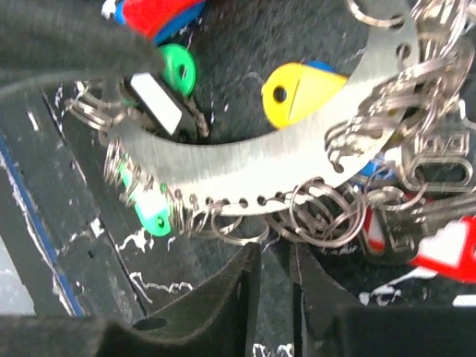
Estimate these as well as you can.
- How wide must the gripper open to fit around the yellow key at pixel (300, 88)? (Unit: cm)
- 2.4 centimetres.
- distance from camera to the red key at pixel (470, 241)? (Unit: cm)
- 11.8 centimetres.
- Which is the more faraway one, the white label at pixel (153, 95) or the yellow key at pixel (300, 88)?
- The white label.
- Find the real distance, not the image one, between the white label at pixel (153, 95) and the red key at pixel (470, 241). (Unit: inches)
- 5.2 inches.
